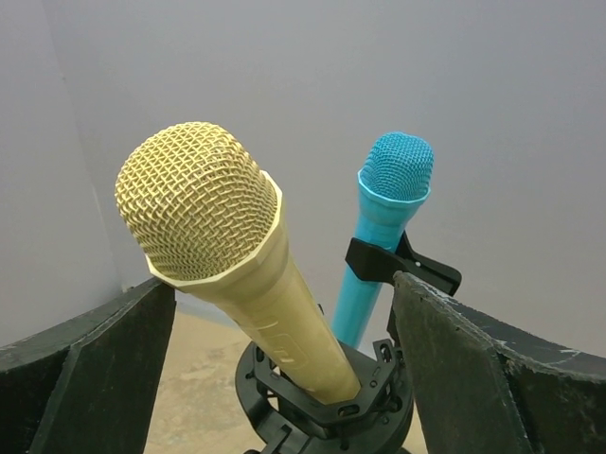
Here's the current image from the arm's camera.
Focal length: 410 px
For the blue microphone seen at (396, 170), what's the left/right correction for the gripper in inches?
The lateral offset of the blue microphone seen at (396, 170) from the gripper fingertips is 2.9 inches right.
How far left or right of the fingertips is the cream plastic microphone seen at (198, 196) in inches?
The lateral offset of the cream plastic microphone seen at (198, 196) from the gripper fingertips is 0.7 inches left.
